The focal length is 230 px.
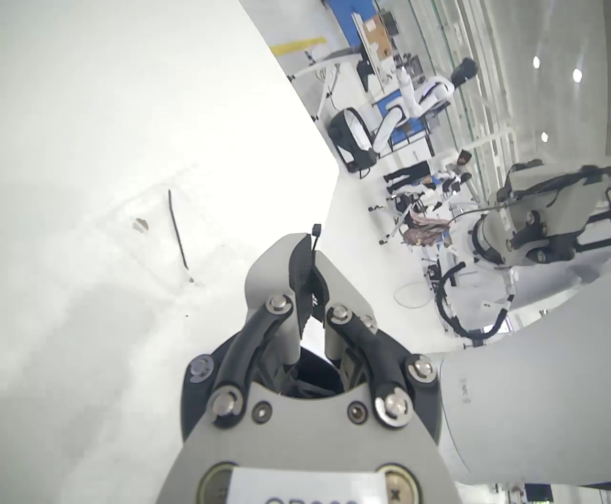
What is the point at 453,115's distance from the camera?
4.89 meters

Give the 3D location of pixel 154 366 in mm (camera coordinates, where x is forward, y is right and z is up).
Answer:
(191, -136, -99)

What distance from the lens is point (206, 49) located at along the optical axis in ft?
1.16

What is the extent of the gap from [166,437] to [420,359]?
0.23 m

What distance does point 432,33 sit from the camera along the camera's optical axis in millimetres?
4286

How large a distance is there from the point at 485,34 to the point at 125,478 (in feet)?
22.16

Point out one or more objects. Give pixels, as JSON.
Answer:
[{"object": "thin black zip tie", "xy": [315, 233]}]

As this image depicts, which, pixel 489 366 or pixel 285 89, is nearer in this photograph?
pixel 489 366

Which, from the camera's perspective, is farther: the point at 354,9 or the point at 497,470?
the point at 354,9

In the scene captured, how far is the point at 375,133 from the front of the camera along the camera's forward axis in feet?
9.00

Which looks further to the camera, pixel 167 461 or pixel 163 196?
pixel 163 196

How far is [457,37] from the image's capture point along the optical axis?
416.6 cm

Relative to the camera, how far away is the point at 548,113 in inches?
153.34

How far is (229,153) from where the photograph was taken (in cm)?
33.7

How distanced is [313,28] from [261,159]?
445.5 cm

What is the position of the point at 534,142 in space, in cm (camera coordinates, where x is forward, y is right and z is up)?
(449.2, 476.7, 234.3)

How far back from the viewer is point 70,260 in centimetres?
16.4

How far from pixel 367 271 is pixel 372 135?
174.4 centimetres
